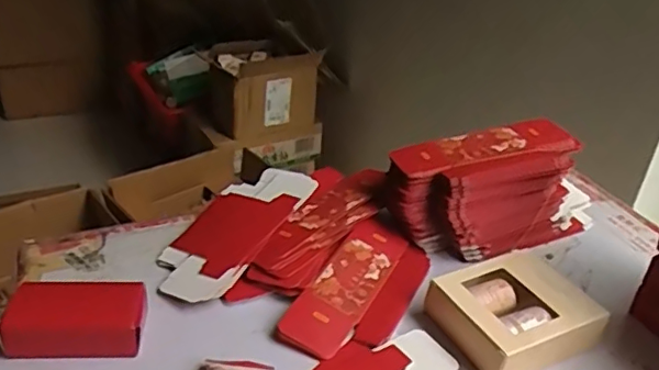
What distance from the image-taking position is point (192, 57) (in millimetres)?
2021

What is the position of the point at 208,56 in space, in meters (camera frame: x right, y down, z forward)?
(-0.370, -0.392, 1.874)

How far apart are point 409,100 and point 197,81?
2.351ft

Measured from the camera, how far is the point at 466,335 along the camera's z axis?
0.46 metres

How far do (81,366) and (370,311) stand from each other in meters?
0.23

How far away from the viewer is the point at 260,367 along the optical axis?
1.452ft

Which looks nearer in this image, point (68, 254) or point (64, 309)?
point (64, 309)

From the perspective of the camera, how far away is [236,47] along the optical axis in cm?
180.0

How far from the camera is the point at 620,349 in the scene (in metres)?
0.49

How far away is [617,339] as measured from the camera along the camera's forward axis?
498 mm

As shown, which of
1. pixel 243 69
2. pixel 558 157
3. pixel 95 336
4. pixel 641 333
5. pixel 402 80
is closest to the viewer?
pixel 95 336

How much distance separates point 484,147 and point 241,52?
131.4 centimetres

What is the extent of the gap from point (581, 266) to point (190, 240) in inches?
14.53

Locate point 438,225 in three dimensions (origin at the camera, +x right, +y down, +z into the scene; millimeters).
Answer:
(103, 38, 579)

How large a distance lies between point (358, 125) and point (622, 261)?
1364mm

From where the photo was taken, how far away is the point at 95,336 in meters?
0.44

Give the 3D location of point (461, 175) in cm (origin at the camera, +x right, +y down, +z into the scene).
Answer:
(11.9, -0.9, 55.3)

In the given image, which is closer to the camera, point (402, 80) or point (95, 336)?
point (95, 336)

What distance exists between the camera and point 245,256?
1.743ft

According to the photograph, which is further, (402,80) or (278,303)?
(402,80)

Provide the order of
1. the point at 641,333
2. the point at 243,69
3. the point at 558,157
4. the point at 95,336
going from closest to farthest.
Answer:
the point at 95,336 < the point at 641,333 < the point at 558,157 < the point at 243,69

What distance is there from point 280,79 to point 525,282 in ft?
4.16

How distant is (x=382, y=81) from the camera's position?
6.166 ft
